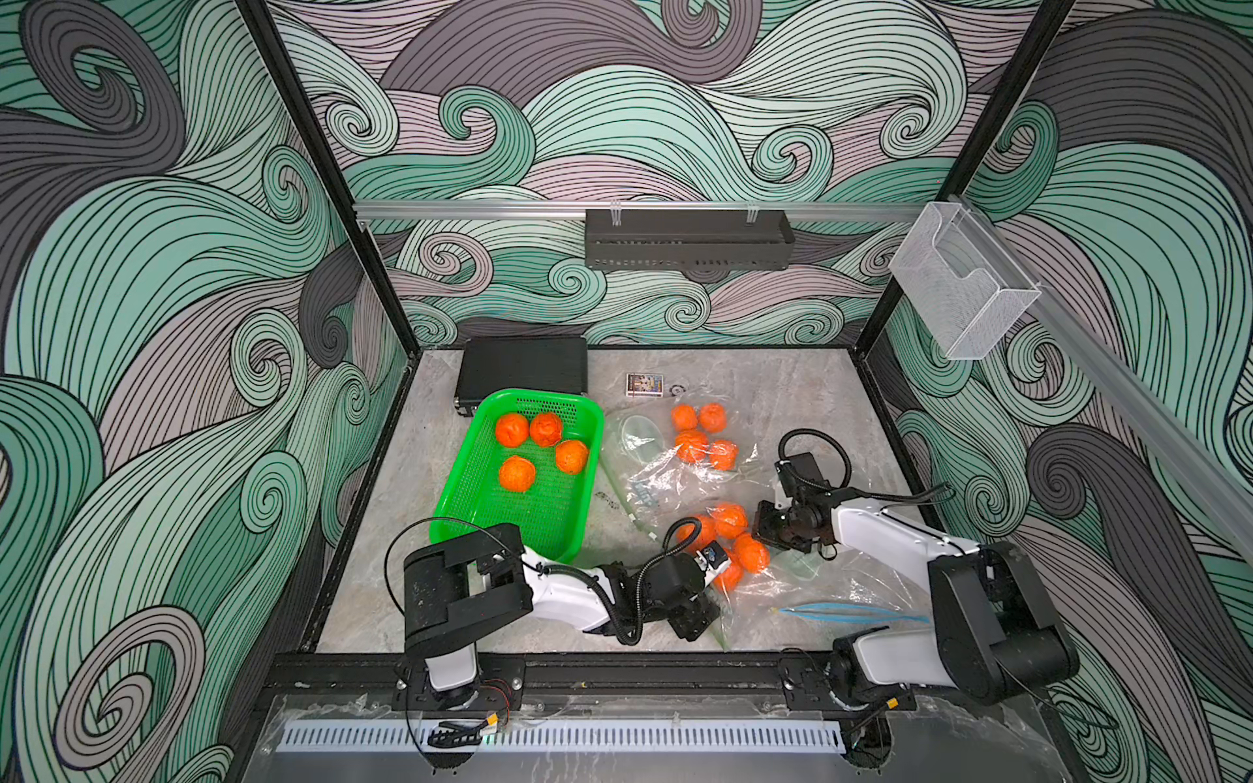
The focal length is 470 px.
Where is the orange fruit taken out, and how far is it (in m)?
(511, 429), 0.987 m
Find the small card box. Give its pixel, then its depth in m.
(638, 385), 1.135 m
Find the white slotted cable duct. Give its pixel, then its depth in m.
(514, 737), 0.709 m
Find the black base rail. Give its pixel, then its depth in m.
(500, 678), 0.742 m
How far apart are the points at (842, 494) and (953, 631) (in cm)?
23.3
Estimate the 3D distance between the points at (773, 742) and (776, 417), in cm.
61.7
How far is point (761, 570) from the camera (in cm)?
81.2
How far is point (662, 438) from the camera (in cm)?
105.5
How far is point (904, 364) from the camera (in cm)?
111.4
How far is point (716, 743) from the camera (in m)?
0.704
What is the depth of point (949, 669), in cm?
46.3
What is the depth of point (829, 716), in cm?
73.2
